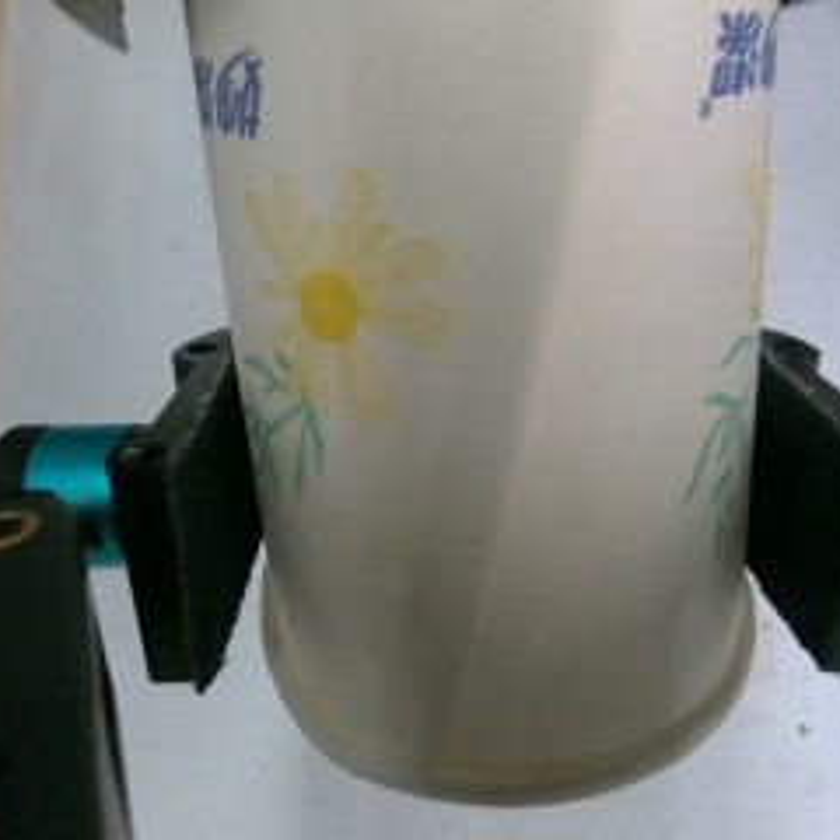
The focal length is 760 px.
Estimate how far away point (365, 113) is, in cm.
6.7
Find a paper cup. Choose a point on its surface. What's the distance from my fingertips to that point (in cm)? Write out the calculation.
Where the fingertips would meet: at (485, 477), depth: about 11.2 cm
Paper cup: at (484, 159), depth: about 6.6 cm
Ahead = object depth - fingertip depth = 6.6 - 11.2 = -4.6 cm
Right of the fingertips: about -0.4 cm
Down from the fingertips: about -3.1 cm
Distance = sqrt(ahead^2 + right^2 + down^2) = sqrt((-4.6)^2 + (-0.4)^2 + (-3.1)^2) = 5.6 cm
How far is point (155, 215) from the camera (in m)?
0.20
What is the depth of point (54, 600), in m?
0.06
